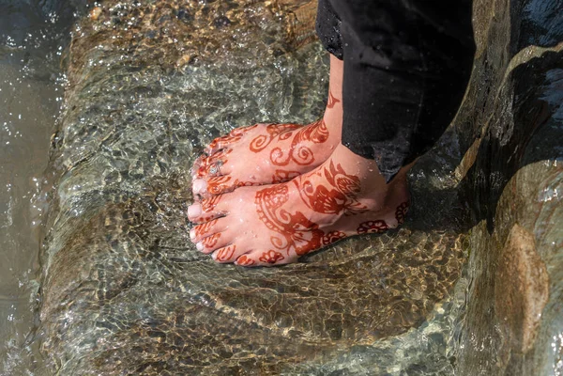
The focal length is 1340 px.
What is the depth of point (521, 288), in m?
1.221
